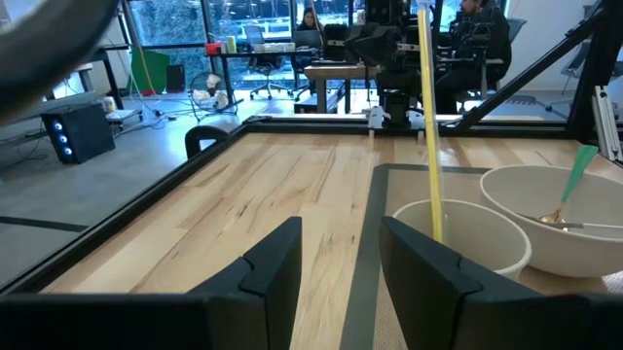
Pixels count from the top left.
To center the gripper on the bowl located at (x=522, y=189), go left or right?
Right.

What's the depth to the bowl located at (x=522, y=189)? Round it.
37 cm.

